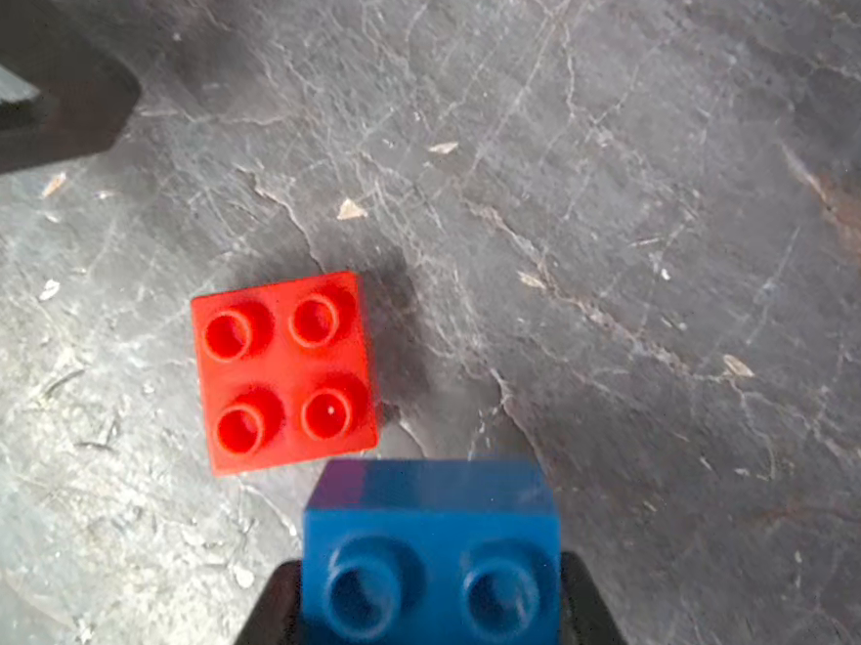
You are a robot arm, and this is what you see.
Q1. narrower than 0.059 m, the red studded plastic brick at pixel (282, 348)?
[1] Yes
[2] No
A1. [1] Yes

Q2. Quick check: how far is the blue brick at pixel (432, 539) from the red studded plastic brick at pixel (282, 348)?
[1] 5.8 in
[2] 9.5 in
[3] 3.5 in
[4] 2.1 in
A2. [4] 2.1 in

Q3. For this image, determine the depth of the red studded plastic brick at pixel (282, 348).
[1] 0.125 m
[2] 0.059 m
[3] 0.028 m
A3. [1] 0.125 m

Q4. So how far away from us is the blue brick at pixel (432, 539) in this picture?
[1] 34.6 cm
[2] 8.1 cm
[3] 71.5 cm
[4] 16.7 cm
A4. [2] 8.1 cm

